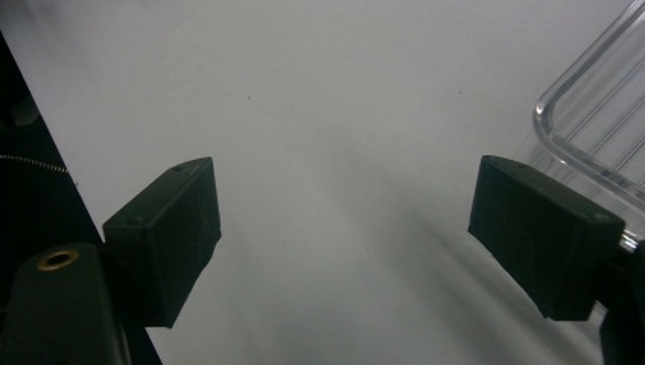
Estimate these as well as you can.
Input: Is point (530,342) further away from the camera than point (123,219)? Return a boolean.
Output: true
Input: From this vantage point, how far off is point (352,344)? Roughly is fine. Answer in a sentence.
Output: The distance from the camera to point (352,344) is 5 inches.
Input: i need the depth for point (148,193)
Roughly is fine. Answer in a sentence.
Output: From where the picture was taken, point (148,193) is about 3 inches away.
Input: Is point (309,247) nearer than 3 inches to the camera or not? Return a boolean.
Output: false
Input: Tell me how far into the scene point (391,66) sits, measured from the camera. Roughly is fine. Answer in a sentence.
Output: From the viewpoint of this photo, point (391,66) is 7 inches away.
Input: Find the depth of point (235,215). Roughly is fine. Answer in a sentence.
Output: Point (235,215) appears at a camera distance of 7 inches.
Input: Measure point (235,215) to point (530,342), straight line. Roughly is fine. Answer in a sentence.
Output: The Euclidean distance from point (235,215) to point (530,342) measures 5 inches.
